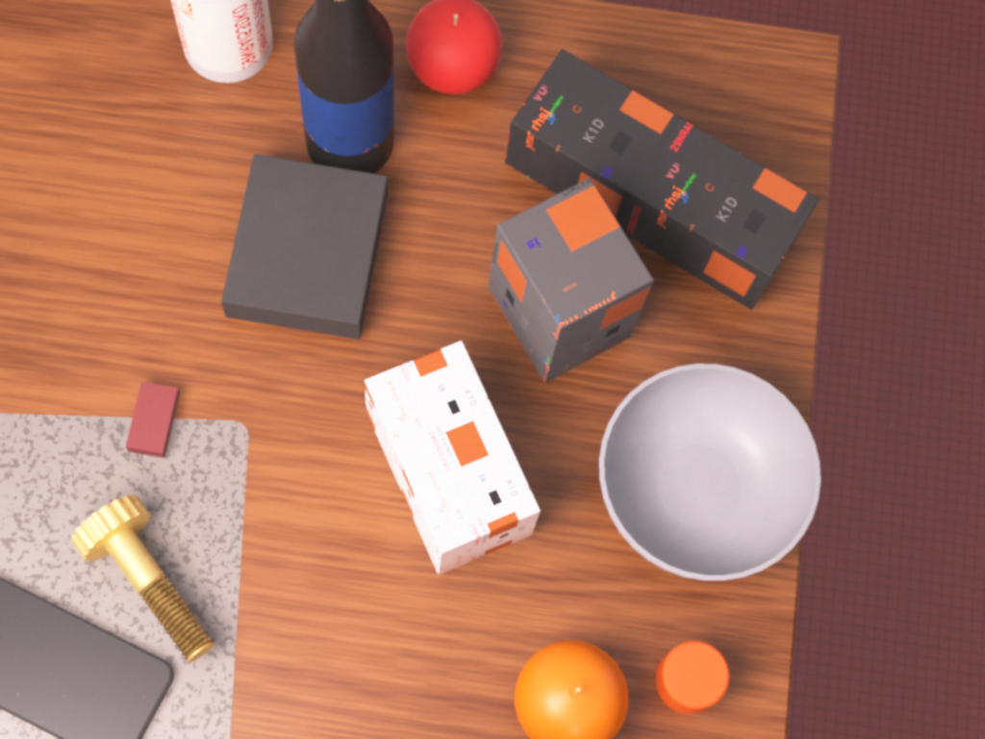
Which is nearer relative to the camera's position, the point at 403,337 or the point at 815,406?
the point at 403,337

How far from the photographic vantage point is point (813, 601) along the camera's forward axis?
5.870 ft

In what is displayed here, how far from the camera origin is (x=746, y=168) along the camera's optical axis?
3.604ft

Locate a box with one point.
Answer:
[305,246]

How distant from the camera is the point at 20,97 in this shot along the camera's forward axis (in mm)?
1157

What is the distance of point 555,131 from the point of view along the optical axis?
3.606ft

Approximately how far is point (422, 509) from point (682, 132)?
0.302 metres

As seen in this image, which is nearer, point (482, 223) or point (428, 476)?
point (428, 476)

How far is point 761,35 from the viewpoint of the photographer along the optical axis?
120.1cm

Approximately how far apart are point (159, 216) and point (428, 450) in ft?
0.862

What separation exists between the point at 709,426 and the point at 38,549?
1.421ft

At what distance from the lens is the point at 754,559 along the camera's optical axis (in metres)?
1.062

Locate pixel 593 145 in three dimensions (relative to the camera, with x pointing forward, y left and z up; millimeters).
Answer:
(1097, -65, 144)

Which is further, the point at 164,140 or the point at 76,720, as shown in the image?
the point at 164,140

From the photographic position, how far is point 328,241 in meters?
1.103

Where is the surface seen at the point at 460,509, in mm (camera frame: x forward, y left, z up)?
(1014, 19, -83)

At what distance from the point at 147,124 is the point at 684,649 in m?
0.500

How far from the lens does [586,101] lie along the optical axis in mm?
1107
